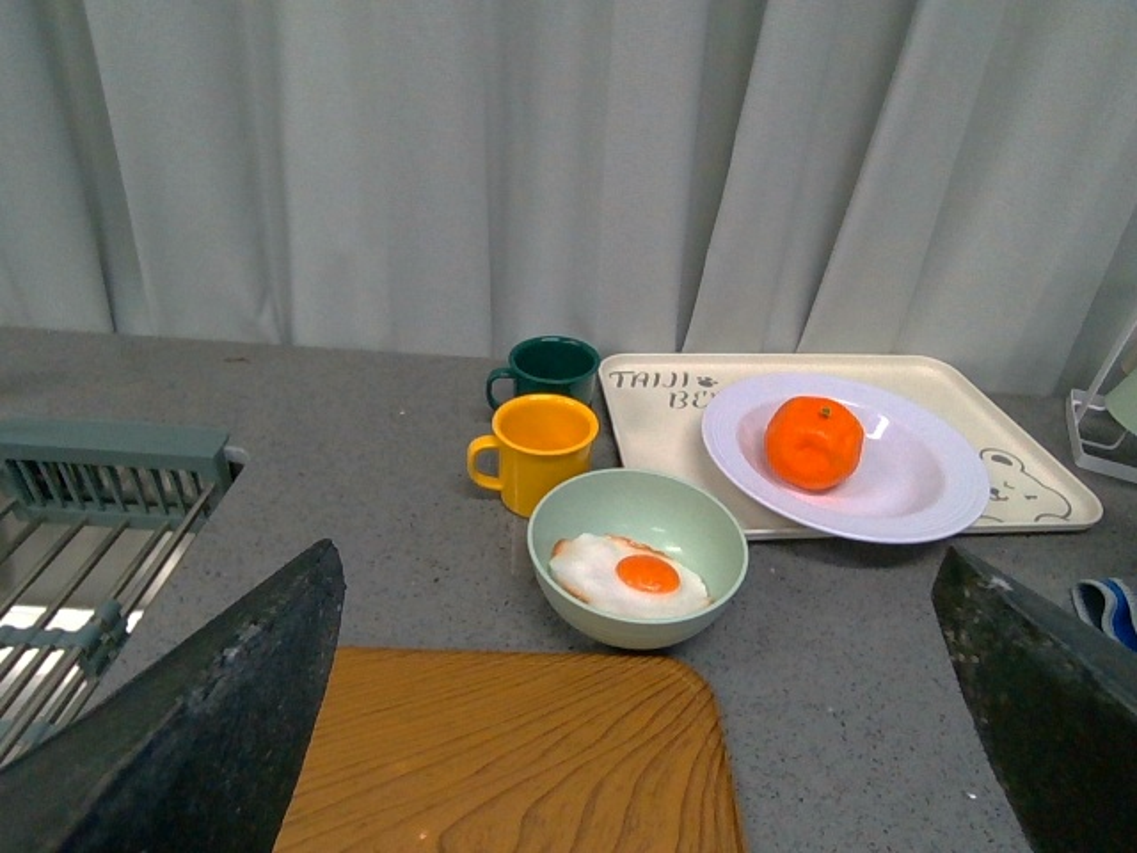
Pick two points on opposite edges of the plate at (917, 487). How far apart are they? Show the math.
Actual size ≈ 22.5 cm
Opposite edges: (702, 422), (988, 494)
Apparent size = √((988 - 702)² + (494 - 422)²) = 295 px
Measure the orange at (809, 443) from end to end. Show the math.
Actual size ≈ 7.3 cm
Opposite edges: (764, 443), (862, 443)
Apparent size = 862 - 764 = 98 px
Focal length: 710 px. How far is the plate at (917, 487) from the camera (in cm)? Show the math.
Depth = focal length · actual size / apparent size = 710 · 22.5 / 295 = 54.2 cm
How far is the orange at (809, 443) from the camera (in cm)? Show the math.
Depth = focal length · actual size / apparent size = 710 · 7.3 / 98 = 52.9 cm
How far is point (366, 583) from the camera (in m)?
0.466
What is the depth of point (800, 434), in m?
0.546
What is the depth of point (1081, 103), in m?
0.583
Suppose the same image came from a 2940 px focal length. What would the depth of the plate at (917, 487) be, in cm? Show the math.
Depth = focal length · actual size / apparent size = 2940 · 22.5 / 295 = 224.2 cm
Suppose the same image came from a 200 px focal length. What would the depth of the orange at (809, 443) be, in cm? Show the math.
Depth = focal length · actual size / apparent size = 200 · 7.3 / 98 = 14.9 cm
